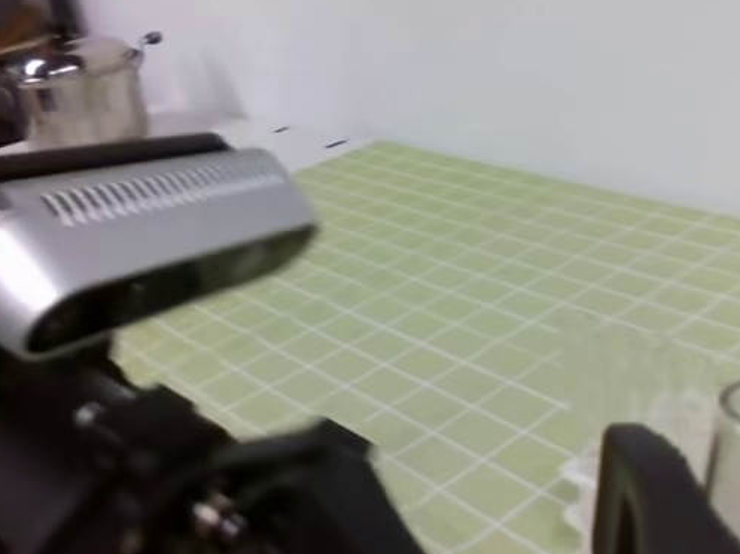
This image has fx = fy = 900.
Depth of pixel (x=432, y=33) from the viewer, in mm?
1051 mm
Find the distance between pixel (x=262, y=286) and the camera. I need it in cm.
82.9 cm
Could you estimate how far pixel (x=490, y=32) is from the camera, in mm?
983 mm
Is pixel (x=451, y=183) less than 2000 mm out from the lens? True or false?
True
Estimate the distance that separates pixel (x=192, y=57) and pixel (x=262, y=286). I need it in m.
0.771 m
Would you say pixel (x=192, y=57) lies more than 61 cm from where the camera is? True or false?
True
